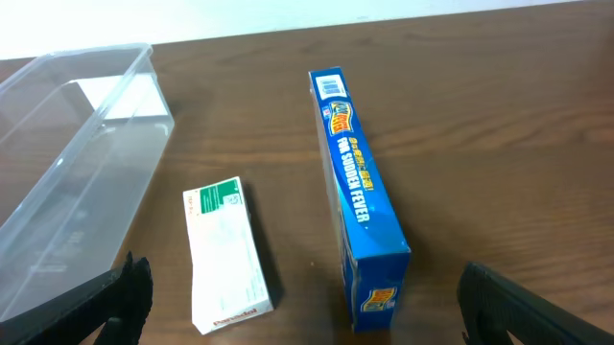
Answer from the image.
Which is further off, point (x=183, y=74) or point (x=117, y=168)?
point (x=183, y=74)

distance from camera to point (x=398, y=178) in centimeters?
29.5

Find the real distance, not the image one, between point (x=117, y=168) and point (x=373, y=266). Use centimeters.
24.1

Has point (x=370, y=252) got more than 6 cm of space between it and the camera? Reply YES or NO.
YES.

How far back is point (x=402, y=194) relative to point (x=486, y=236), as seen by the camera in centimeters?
3.7

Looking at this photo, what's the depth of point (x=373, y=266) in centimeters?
13.6

